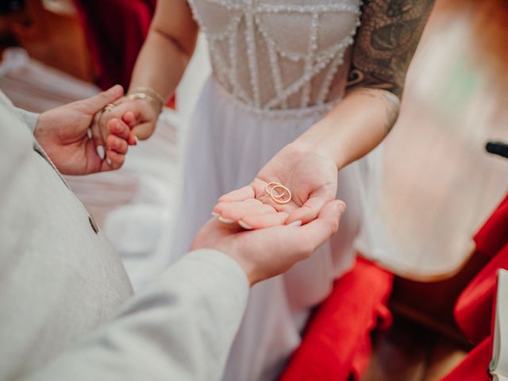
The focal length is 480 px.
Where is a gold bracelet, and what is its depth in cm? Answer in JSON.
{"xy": [149, 93], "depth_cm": 66.2}
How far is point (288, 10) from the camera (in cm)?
54.3
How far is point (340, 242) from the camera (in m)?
0.778
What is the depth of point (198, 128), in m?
0.769
